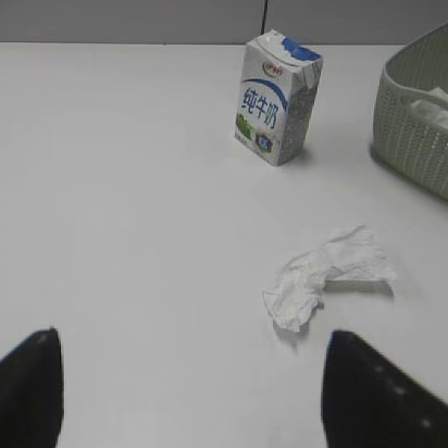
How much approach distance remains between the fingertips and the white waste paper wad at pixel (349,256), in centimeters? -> 29.7 cm in the pointing direction.
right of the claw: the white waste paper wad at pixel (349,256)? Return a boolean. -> true
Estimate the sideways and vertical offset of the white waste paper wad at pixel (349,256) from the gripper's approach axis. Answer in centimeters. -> It's 13.1 cm right and 9.9 cm down in the gripper's frame.
